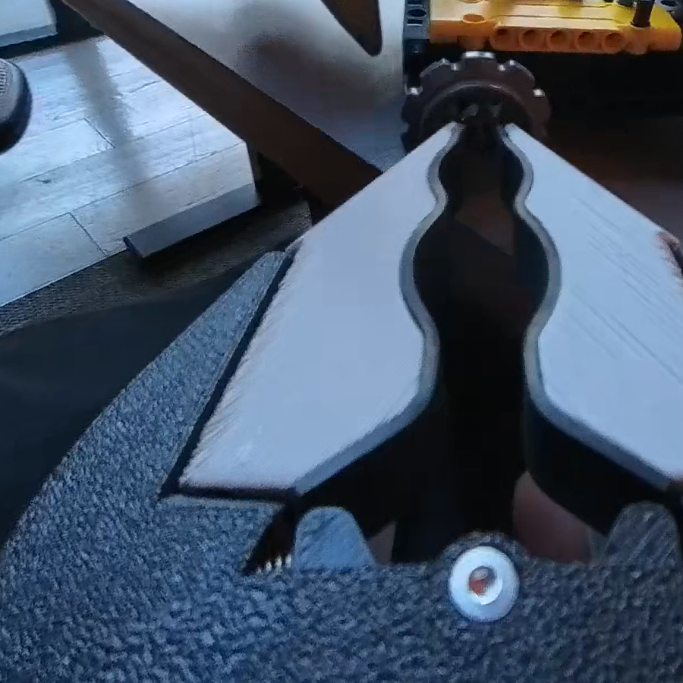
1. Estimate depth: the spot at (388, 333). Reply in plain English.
The camera sees the spot at (388, 333) at a depth of 84 millimetres.
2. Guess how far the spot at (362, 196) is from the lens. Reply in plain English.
In camera coordinates, the spot at (362, 196) has a depth of 107 millimetres.
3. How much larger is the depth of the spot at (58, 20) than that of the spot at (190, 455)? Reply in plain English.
The camera's distance to the spot at (58, 20) is greater than its distance to the spot at (190, 455) by 1700 millimetres.
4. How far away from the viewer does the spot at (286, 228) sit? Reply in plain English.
In this image, the depth of the spot at (286, 228) is roughly 1220 millimetres.
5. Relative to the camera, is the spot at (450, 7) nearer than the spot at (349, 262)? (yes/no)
no
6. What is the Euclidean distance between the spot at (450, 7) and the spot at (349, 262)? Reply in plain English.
The distance separating the spot at (450, 7) and the spot at (349, 262) is roughly 107 millimetres.
